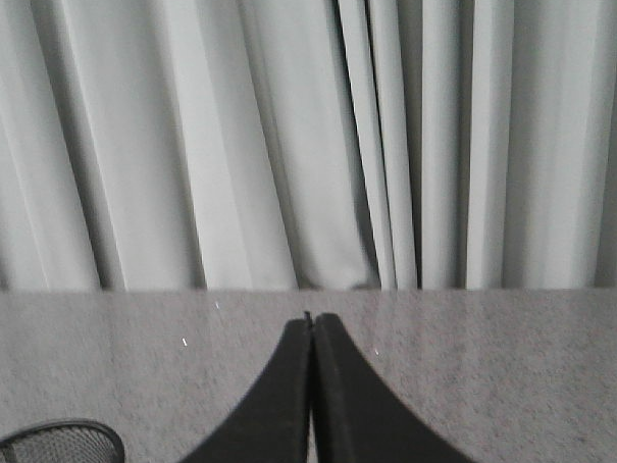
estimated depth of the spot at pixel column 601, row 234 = 0.64 meters
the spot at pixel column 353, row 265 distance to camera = 0.69 meters
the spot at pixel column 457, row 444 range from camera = 0.40 meters
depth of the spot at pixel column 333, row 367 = 0.09 meters
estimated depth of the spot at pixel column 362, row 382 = 0.08 meters
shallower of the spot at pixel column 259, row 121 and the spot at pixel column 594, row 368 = The spot at pixel column 594, row 368
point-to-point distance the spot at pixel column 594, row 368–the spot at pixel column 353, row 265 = 0.31 meters
